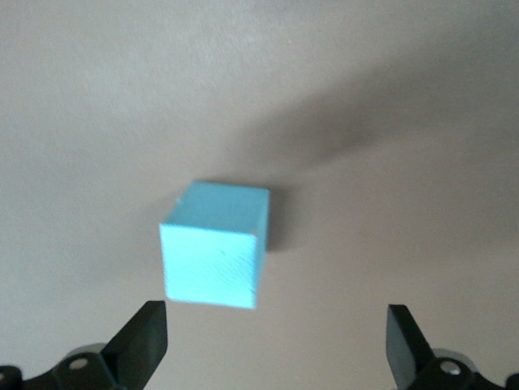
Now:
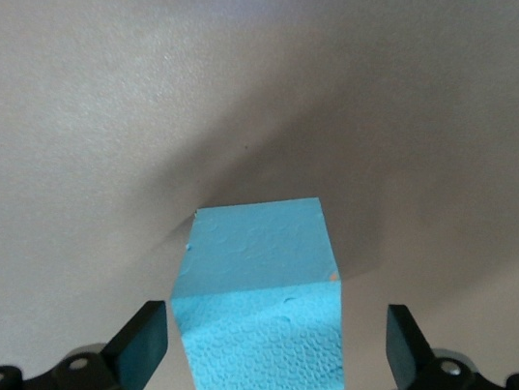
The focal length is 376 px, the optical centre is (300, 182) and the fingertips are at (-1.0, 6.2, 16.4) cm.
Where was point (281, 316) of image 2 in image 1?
[220, 250]
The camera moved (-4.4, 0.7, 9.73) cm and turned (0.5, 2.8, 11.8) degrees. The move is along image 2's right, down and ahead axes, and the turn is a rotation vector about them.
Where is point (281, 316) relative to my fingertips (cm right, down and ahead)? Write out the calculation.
In image 1: (220, 250)
Lens distortion: small
Corrected for the turn = (220, 250) rotated by (-0.5, -2.8, -11.8) degrees = (217, 271)
Disparity in x = 217 - 281 = -64 px
Pixels from centre = 217 - 300 = -83 px
Depth = (focal length * move right - pixels from centre * move ahead) / disparity = (376 * (-4.4) - (-83) * 9.73) / (-64) = (-1654.4 - (-807.59)) / (-64) = -846.81 / (-64) = 13.2 cm
Right of the camera = (x - centre x) * depth / focal length = (281 - 300) * 13.2 / 376 = -0.7 cm
Down from the camera = (y - centre y) * depth / focal length = (316 - 182) * 13.2 / 376 = 4.7 cm
From the fingertips = (right, down, depth) - fingertips = (-0.7, 4.7, 13.2) - (-1.0, 6.2, 16.4) = (0.3, -1.5, -3.2) cm
Between the fingers? maybe
